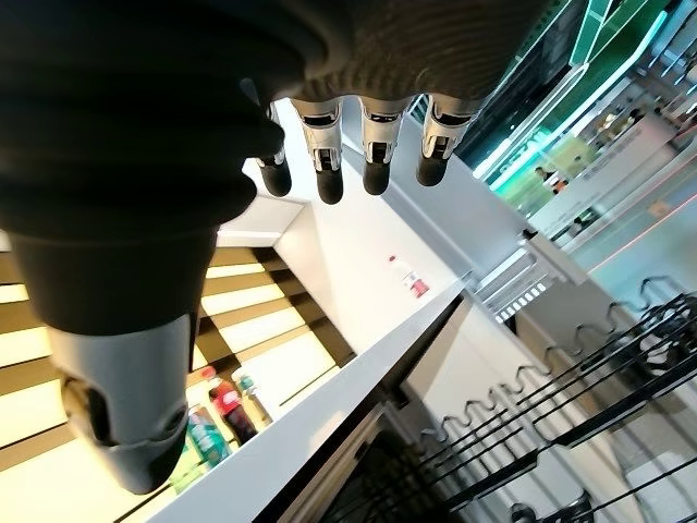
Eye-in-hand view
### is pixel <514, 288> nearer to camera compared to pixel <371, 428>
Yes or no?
no

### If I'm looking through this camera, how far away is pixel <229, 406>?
about 31.7 inches

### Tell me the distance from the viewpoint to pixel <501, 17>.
about 2.9 inches

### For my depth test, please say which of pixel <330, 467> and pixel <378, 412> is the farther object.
pixel <378, 412>

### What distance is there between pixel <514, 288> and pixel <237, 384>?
about 38.4 inches

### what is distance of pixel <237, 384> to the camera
about 36.0 inches

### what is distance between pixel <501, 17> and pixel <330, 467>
about 16.0 inches

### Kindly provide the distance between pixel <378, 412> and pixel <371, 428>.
about 1.2 inches

